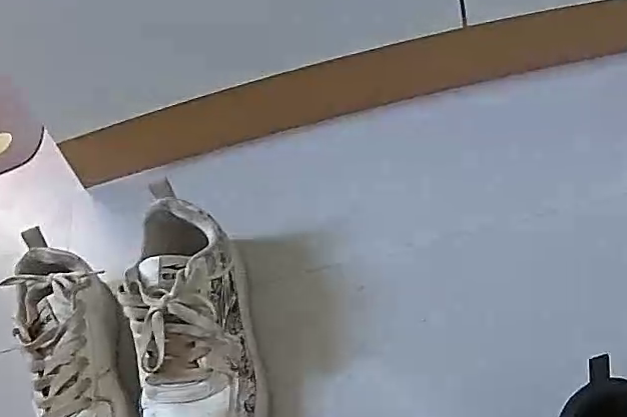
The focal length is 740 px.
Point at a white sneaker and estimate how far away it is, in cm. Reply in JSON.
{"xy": [205, 404], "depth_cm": 62.6}
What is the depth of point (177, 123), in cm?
84.8
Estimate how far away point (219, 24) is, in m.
0.740
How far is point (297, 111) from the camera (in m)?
0.846
